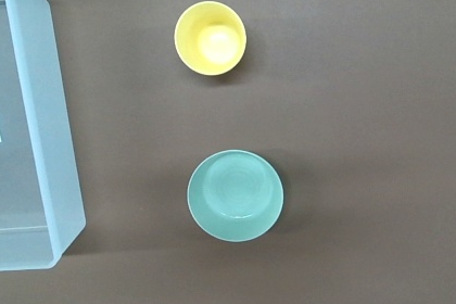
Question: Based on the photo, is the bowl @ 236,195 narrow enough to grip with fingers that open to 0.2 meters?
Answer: Yes

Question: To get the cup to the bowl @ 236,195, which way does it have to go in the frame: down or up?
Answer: Down

